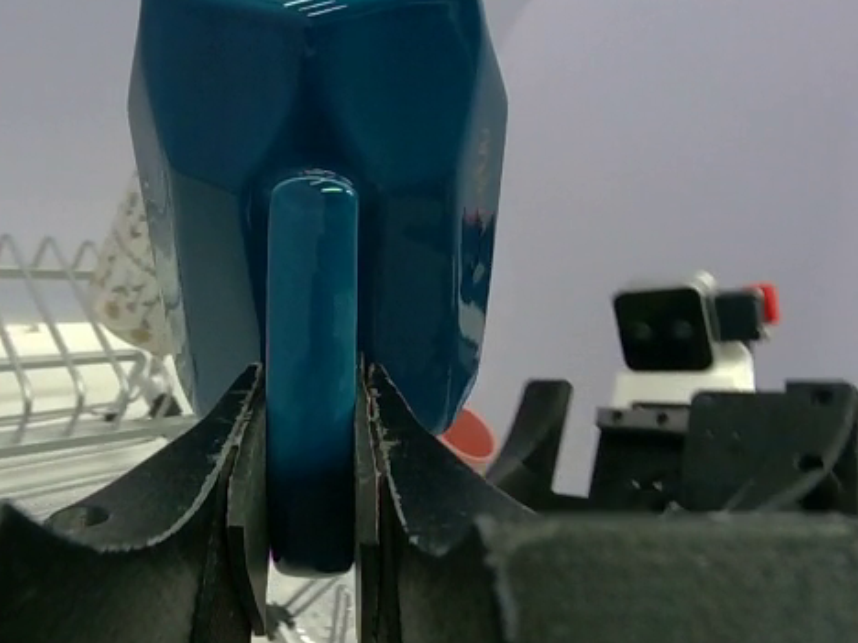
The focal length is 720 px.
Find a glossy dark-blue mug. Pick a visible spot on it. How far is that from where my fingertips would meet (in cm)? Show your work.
Where the fingertips would meet: at (311, 411), depth ≈ 14.8 cm
Glossy dark-blue mug: at (316, 112), depth ≈ 11.7 cm
Forward = object depth - fingertip depth = 11.7 - 14.8 = -3.1 cm
Right of the fingertips ≈ 0.3 cm
Down from the fingertips ≈ -5.4 cm
Distance = √(forward² + right² + down²) = √((-3.1)² + 0.3² + (-5.4)²) = 6.2 cm
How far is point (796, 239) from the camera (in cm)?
70.7
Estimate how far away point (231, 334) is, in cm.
14.3
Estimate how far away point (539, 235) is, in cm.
90.6
